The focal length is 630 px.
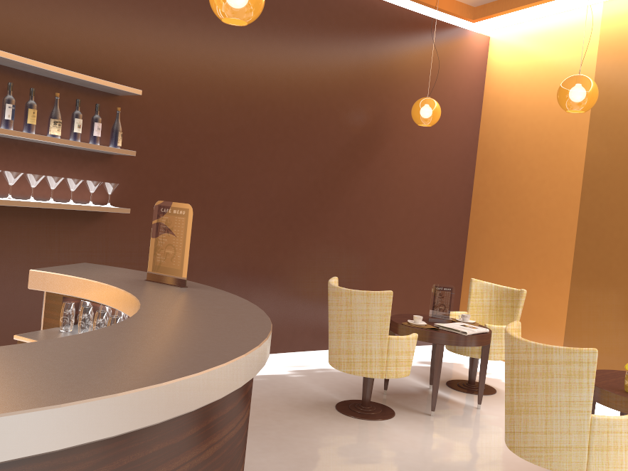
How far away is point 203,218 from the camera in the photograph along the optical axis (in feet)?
18.0

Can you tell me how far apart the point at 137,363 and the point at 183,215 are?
5.03 feet

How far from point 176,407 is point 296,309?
472 centimetres

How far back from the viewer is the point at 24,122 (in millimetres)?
4035

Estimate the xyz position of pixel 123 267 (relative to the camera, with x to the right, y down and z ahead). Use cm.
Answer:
(-148, 25, 497)

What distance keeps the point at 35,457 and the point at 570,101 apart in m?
4.40

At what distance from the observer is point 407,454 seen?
4193 millimetres

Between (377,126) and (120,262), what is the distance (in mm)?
3100

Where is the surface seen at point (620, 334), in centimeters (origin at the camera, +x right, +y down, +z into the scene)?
(281, 90, 571)

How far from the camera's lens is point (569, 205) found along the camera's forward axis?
6.28 meters

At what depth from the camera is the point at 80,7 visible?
442cm

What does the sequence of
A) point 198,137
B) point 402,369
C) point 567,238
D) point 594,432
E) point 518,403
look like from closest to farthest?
point 594,432
point 518,403
point 402,369
point 198,137
point 567,238

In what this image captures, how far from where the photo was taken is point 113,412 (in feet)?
4.69

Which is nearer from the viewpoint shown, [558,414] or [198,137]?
[558,414]

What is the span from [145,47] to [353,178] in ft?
8.35

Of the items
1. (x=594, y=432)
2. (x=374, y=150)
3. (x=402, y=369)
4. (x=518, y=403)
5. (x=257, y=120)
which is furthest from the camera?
(x=374, y=150)

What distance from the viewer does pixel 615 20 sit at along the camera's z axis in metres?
5.96

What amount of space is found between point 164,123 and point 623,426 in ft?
12.7

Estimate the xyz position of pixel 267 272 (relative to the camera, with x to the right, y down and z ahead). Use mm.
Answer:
(-447, 356, 6039)

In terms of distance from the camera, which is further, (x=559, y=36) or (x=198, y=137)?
(x=559, y=36)

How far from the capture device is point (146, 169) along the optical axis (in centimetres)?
503

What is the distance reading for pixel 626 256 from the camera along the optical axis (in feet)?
18.7
